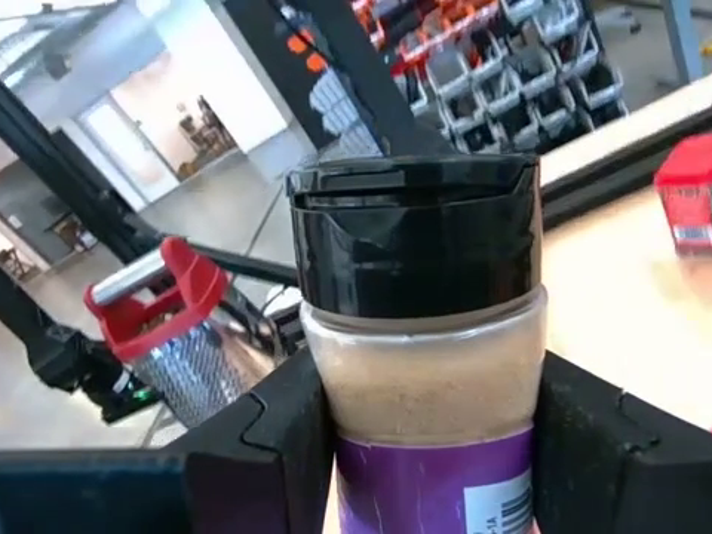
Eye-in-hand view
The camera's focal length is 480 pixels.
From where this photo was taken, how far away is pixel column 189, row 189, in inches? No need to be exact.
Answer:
219 inches
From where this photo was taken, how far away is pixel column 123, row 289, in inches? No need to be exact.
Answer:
18 inches
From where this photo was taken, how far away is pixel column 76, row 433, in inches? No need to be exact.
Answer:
112 inches
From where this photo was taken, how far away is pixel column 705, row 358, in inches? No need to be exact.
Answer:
13 inches
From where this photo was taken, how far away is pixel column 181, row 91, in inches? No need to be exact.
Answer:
196 inches
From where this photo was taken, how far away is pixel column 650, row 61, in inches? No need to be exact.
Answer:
104 inches
